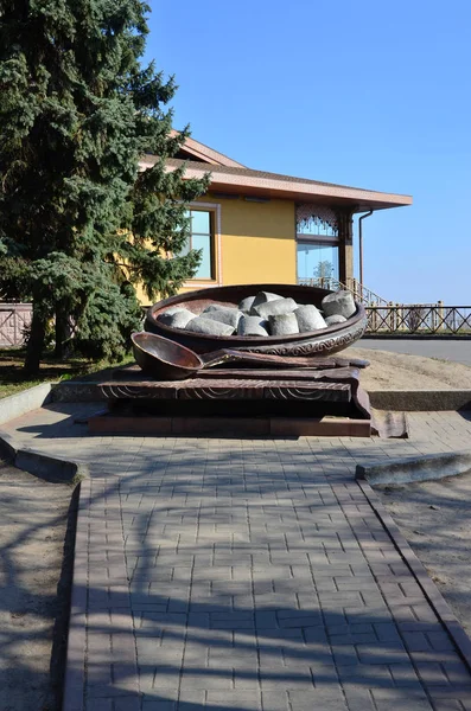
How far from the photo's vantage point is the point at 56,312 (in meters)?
12.3

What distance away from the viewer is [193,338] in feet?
30.5

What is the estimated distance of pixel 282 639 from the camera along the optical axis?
3.29 meters

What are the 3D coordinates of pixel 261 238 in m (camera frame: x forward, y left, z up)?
(24.12, -0.84, 3.78)

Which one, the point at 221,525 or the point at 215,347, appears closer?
the point at 221,525

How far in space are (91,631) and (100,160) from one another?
9892 millimetres

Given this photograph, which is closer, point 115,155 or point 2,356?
point 115,155

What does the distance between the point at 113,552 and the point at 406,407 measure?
6.35m

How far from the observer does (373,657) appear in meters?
3.07

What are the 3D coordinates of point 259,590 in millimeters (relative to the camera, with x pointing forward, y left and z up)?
(3836, -122, -1212)

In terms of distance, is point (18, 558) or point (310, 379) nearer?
point (18, 558)

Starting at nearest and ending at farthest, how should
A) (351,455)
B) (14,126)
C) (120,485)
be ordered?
(120,485)
(351,455)
(14,126)

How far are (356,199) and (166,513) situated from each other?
887 inches

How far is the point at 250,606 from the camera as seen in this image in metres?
3.65

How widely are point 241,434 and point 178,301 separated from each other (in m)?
3.69

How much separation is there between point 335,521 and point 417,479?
4.95ft

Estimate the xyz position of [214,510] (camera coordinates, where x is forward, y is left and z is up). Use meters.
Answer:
(5.27, 0.15, -1.09)

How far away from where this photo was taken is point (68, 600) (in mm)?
3916

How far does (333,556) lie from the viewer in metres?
4.30

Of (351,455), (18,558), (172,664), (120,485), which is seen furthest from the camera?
(351,455)

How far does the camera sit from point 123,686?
2885 millimetres

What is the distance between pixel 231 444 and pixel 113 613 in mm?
4154

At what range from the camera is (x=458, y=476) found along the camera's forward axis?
252 inches
